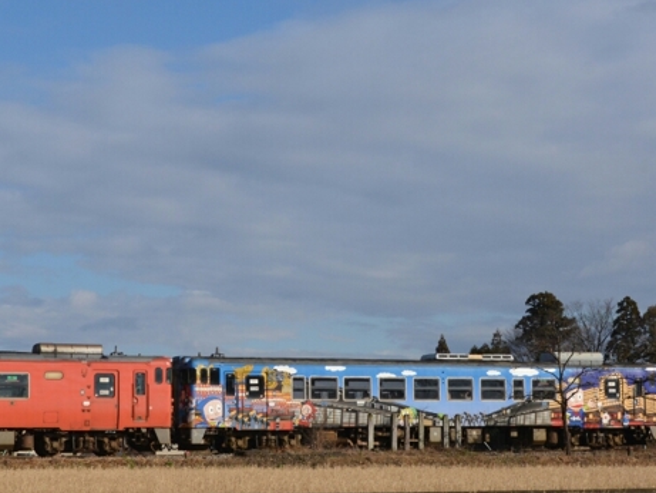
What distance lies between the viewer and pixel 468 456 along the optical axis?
36410 mm

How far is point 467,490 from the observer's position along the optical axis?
78.9 ft

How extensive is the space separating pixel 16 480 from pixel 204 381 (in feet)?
44.6

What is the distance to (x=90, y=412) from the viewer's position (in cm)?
3787

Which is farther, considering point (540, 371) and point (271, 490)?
point (540, 371)

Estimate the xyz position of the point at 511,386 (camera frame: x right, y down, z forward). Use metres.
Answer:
(6.38, 4.89, 44.19)

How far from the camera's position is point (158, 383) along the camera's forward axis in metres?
38.9

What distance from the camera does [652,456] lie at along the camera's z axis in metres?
38.6

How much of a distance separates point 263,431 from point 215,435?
5.27 ft

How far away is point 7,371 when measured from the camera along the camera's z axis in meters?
36.8

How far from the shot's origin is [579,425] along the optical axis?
44.7 m

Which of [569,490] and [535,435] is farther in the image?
[535,435]

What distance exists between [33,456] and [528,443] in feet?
59.0

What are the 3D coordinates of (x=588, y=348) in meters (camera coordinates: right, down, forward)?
(12.14, 4.76, 59.32)

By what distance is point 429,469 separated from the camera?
30921mm

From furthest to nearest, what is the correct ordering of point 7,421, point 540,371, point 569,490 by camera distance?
point 540,371 > point 7,421 > point 569,490

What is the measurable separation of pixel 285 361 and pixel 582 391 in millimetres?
11080

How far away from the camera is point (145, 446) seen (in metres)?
39.9

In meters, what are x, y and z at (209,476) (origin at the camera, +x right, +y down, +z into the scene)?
(-2.67, 5.20, 28.52)

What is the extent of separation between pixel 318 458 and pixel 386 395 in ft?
24.0

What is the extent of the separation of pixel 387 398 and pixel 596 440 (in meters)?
9.13

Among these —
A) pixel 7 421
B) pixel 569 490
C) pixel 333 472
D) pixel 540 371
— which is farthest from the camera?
pixel 540 371

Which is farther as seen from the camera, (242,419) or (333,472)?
(242,419)
